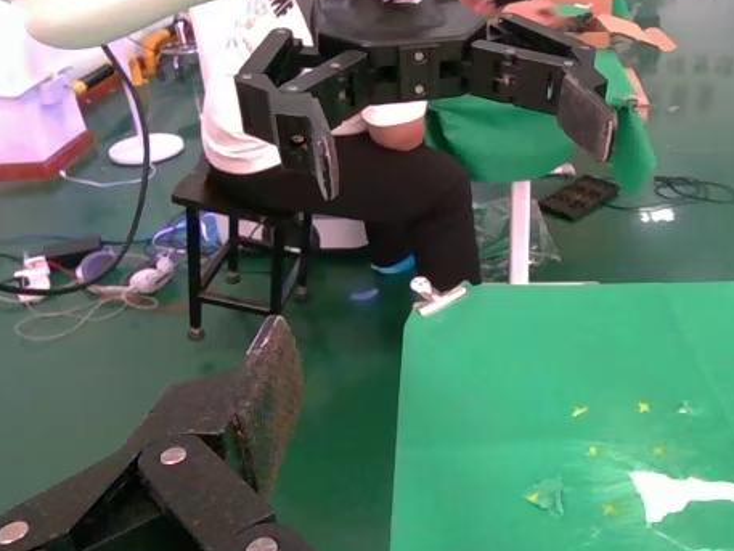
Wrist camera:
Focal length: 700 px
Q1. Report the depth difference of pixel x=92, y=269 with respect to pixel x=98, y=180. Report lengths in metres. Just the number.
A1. -0.56

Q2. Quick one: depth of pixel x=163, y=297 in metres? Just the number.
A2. 2.31

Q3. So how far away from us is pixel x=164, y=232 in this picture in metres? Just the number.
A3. 2.58

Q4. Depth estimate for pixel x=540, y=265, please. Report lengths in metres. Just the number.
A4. 2.31

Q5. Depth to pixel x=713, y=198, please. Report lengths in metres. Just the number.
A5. 2.57

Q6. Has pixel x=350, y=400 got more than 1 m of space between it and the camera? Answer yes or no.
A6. Yes

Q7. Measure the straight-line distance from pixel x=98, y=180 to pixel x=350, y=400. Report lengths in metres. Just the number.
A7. 1.69

